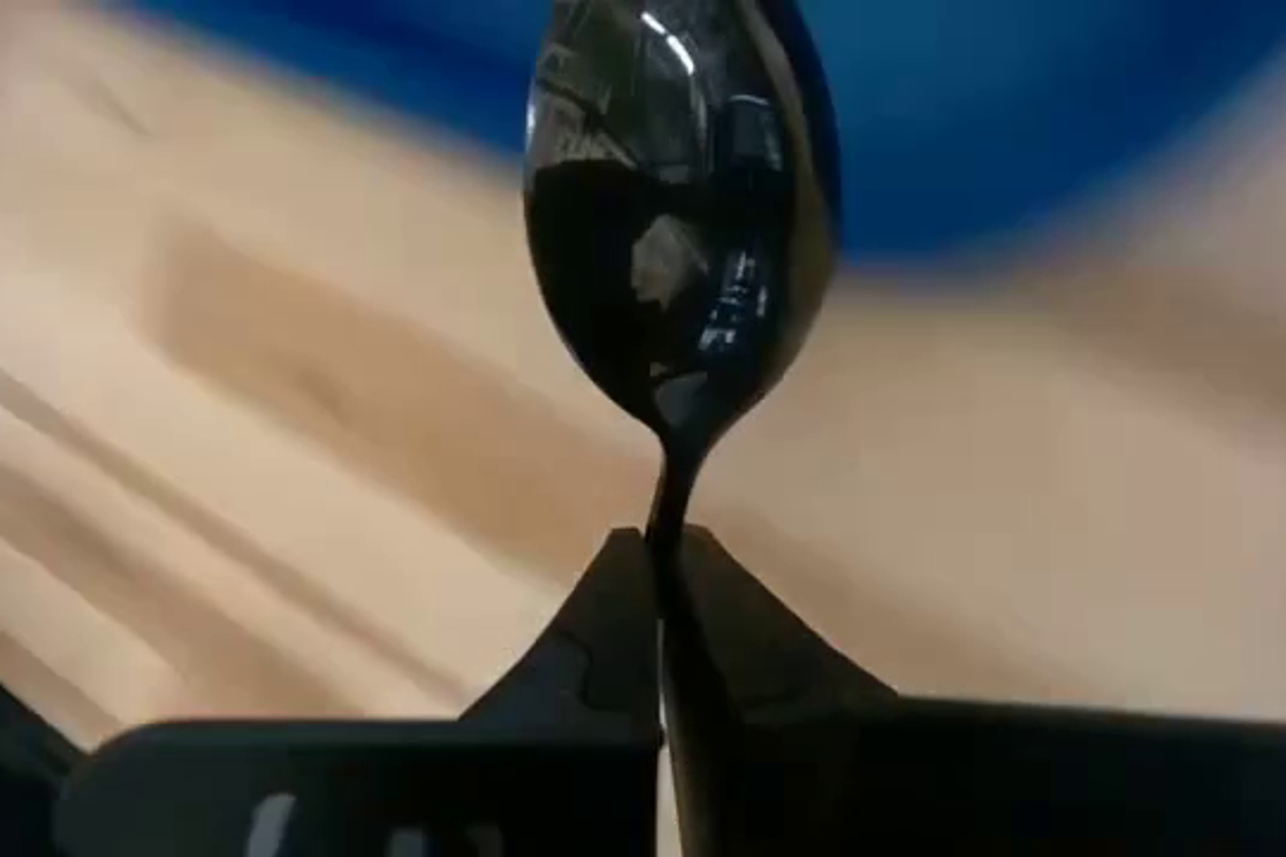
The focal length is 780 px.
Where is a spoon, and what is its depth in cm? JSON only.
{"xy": [684, 174], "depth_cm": 8.5}
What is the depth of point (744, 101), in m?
0.08
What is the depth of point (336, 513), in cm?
19.9
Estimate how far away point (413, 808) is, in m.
0.04
